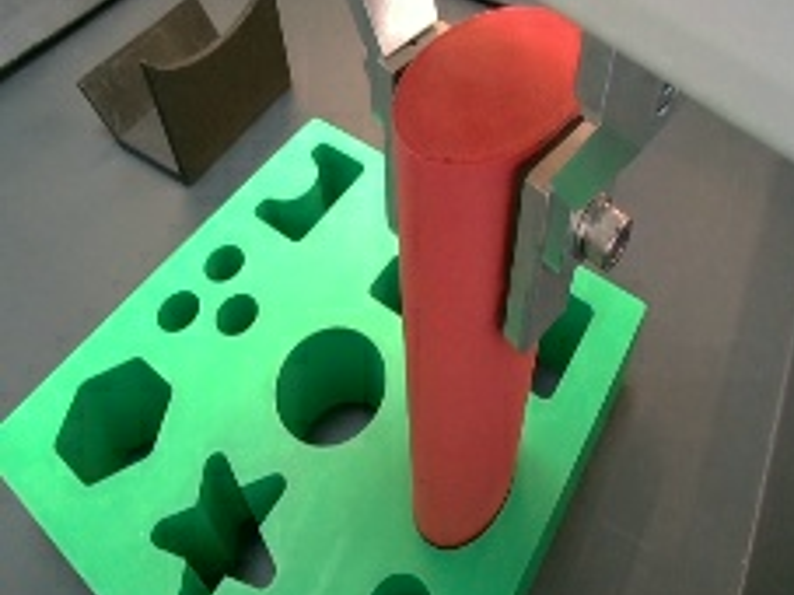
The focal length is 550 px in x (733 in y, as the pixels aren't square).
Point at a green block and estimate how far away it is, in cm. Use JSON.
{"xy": [211, 442], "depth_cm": 24.9}
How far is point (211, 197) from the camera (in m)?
0.402
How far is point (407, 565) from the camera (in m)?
0.221
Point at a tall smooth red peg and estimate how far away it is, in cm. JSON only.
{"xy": [466, 302], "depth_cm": 13.8}
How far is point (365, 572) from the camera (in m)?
0.220
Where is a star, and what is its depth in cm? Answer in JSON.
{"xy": [218, 519], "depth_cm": 25.3}
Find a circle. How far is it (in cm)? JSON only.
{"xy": [334, 379], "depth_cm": 30.1}
